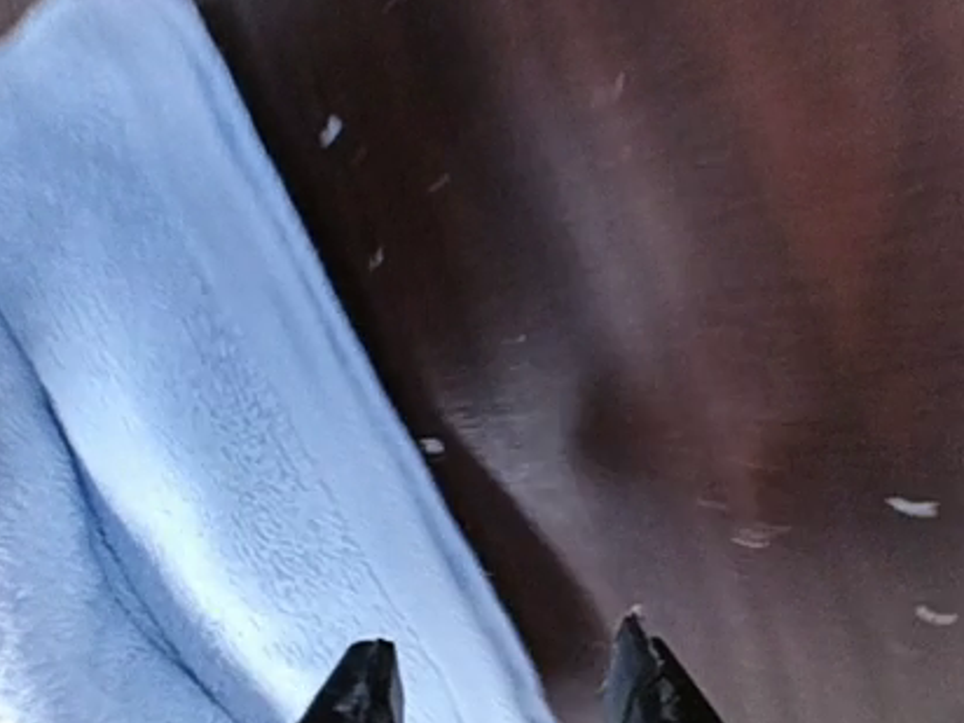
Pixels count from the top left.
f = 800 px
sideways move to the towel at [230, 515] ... Left: 46 millimetres.
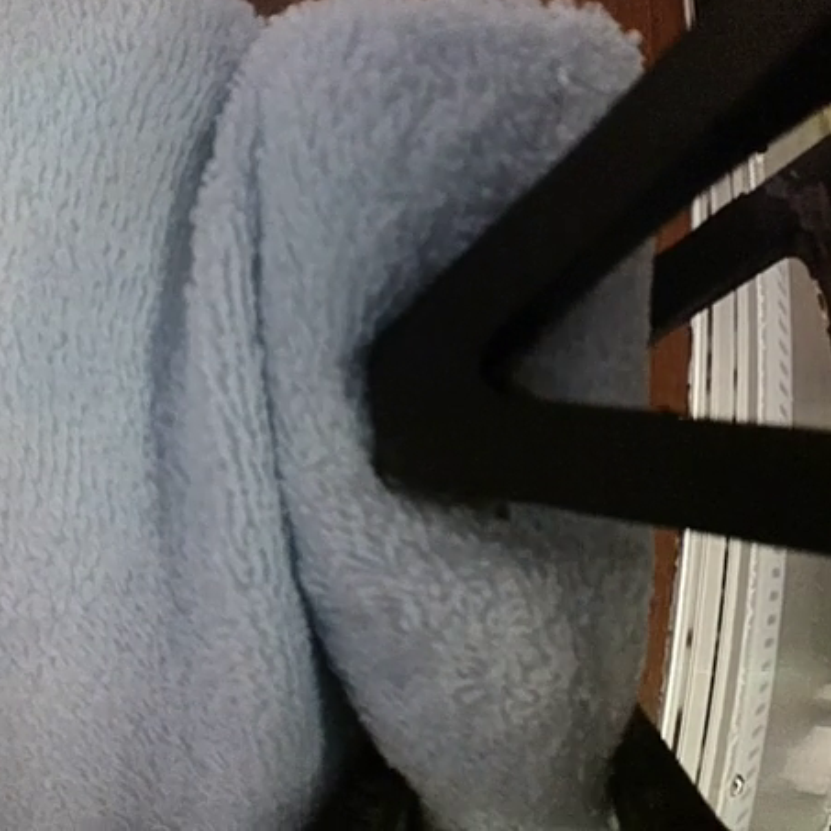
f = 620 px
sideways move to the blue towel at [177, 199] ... Left: 39 millimetres.
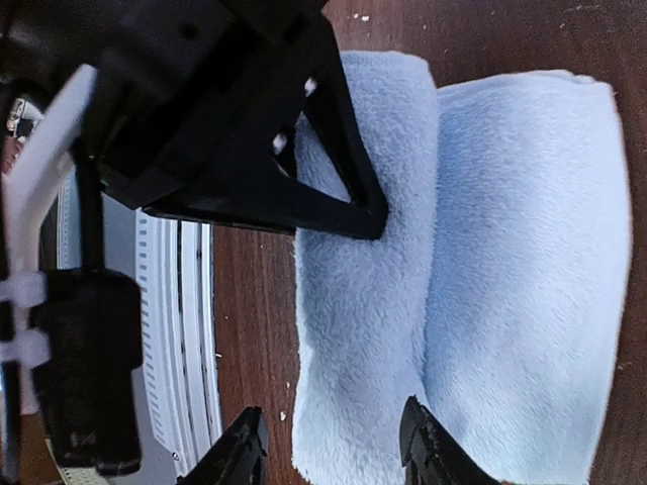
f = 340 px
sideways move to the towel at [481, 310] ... Right: 59 millimetres.
